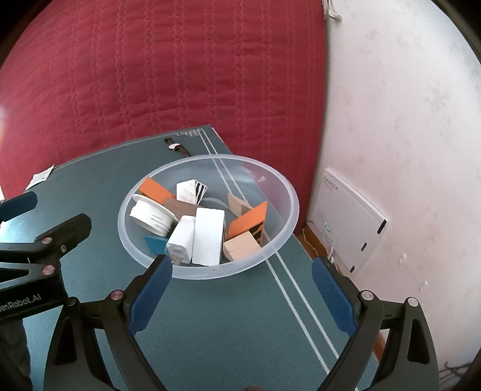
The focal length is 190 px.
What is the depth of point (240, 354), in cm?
11.7
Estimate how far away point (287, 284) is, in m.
0.168
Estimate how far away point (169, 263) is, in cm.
10.1
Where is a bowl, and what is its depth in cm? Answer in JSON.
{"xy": [243, 177], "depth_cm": 30.4}
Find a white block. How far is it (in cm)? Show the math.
Pixel: (209, 234)
Edges: (194, 235), (224, 238)
Size in pixels = sqrt((224 - 194)^2 + (238 - 235)^2) = 30 px
True size: about 3.1 cm
Depth = focal length * true size / size in pixels = 190 * 3.1 / 30 = 19.6 cm
